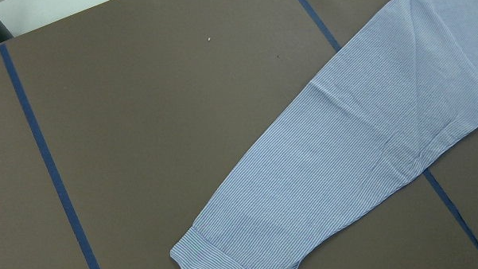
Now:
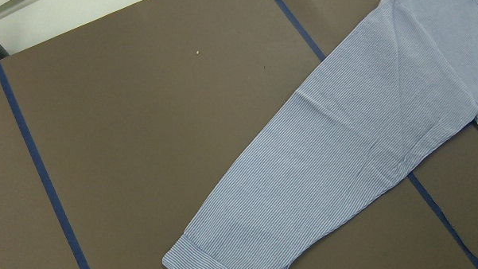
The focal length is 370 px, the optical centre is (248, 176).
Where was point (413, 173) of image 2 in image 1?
[428, 170]
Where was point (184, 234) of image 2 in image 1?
[192, 226]
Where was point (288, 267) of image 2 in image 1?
[299, 262]
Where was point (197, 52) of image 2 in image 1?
[209, 38]
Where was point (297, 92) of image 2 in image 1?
[312, 83]
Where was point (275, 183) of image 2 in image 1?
[287, 176]
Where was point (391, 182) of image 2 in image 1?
[406, 179]
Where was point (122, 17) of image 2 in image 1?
[131, 0]
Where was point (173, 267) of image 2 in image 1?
[182, 260]
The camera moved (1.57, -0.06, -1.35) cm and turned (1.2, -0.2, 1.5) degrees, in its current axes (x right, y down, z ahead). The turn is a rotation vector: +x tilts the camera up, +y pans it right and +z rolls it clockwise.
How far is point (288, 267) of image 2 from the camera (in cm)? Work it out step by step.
Same point in image 1: (299, 262)
Lens distortion: small
With the camera's turn undone = (299, 262) rotated by (-1.2, 0.2, -1.5) degrees = (303, 269)
Disparity in x = 303 - 288 = 15 px
Pixels from centre = 303 - 248 = 55 px
Depth = (focal length · move right - pixels from centre · move ahead) / disparity = (370 · 1.57 - 55 · (-1.35)) / 15 = (580.9 - (-74.25)) / 15 = 655.15 / 15 = 43.7 cm
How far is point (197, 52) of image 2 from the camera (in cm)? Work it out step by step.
Same point in image 1: (209, 38)
Lens distortion: small
With the camera's turn undone = (209, 38) rotated by (-1.2, 0.2, -1.5) degrees = (207, 48)
Disparity in x = 207 - 197 = 10 px
Pixels from centre = 207 - 248 = -41 px
Depth = (focal length · move right - pixels from centre · move ahead) / disparity = (370 · 1.57 - (-41) · (-1.35)) / 10 = (580.9 - 55.35) / 10 = 525.55 / 10 = 52.6 cm
